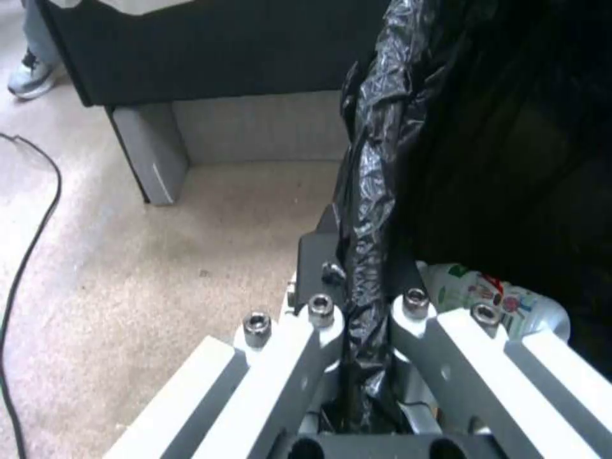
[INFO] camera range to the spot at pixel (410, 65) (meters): 0.11
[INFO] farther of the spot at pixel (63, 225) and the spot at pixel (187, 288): spot at pixel (63, 225)
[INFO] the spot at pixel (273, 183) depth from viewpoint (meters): 0.68
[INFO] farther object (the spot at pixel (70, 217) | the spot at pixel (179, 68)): spot at pixel (70, 217)
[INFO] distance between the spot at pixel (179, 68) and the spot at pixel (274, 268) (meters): 0.29
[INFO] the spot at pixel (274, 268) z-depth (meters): 0.55
